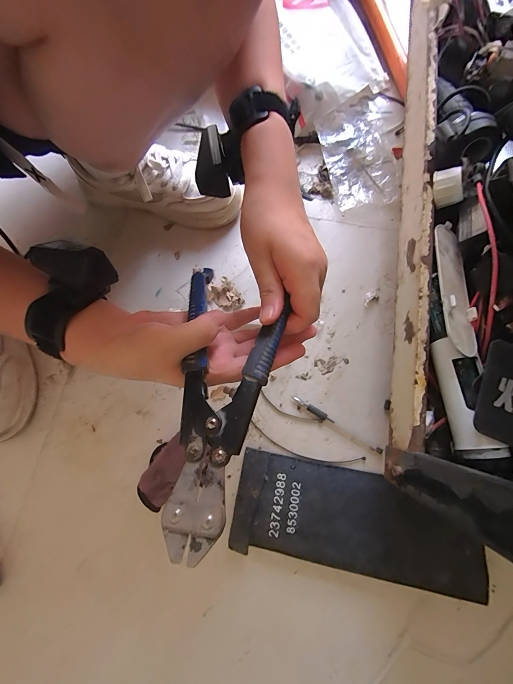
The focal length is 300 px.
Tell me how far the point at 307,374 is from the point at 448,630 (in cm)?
33.4

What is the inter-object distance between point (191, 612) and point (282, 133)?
527 mm

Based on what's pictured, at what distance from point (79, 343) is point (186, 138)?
0.455m

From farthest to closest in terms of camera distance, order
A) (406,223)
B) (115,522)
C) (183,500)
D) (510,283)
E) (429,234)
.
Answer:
(115,522)
(406,223)
(429,234)
(510,283)
(183,500)

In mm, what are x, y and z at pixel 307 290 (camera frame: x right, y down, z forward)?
(39, -39, 231)

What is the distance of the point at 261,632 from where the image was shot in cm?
37.1

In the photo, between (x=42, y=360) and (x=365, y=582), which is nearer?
(x=365, y=582)

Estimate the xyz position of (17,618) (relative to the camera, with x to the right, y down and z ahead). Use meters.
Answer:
(-0.301, 0.349, 0.383)

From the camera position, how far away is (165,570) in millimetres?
385

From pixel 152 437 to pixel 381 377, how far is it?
13.03 inches

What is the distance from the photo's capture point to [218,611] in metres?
0.377

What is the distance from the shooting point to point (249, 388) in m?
0.219

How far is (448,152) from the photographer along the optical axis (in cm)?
31.9

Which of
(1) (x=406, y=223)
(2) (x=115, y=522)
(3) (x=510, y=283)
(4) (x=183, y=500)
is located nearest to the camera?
(4) (x=183, y=500)

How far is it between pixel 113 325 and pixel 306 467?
0.958ft

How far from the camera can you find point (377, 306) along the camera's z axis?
441mm

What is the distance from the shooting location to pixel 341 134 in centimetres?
48.4

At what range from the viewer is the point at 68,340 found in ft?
0.805

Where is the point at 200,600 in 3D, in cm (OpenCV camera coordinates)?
(-7.0, 32.1, 37.6)

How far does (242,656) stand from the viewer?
1.196ft

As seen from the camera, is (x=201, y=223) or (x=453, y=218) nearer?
(x=453, y=218)

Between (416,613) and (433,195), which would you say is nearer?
(433,195)

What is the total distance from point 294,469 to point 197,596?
196mm
